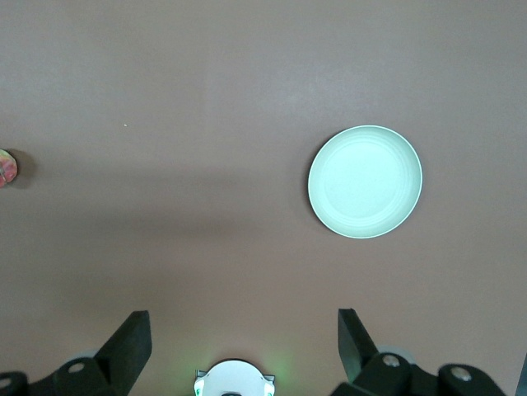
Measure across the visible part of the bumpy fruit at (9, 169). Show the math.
True span ≈ 5.8 cm
Endpoints: (9, 153), (9, 182)
Span in the image = 182 − 153 = 29 px
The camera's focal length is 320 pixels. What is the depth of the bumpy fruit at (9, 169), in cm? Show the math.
Distance = focal length × true span / span in the image = 320 × 5.8 / 29 = 64.0 cm
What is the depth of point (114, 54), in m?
0.59
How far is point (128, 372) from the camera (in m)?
0.12
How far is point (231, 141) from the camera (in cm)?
62.4
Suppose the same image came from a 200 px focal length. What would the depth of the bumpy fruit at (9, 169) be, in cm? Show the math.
Distance = focal length × true span / span in the image = 200 × 5.8 / 29 = 40.0 cm
